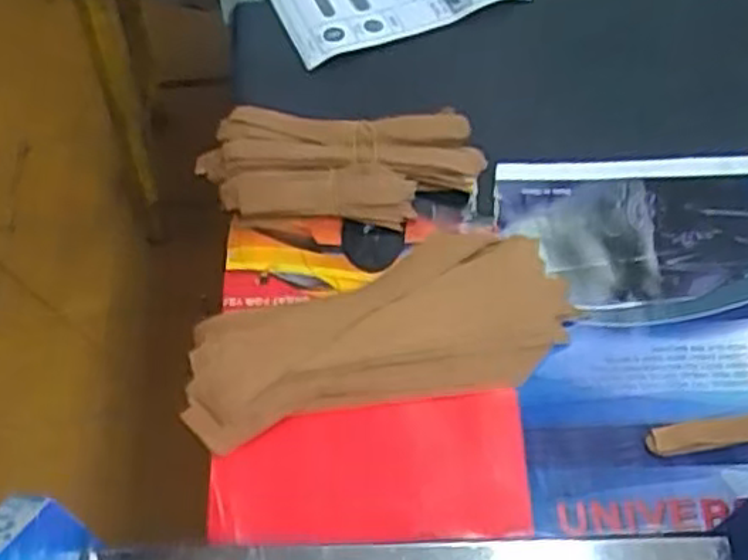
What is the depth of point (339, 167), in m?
0.643
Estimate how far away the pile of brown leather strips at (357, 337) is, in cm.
59.0
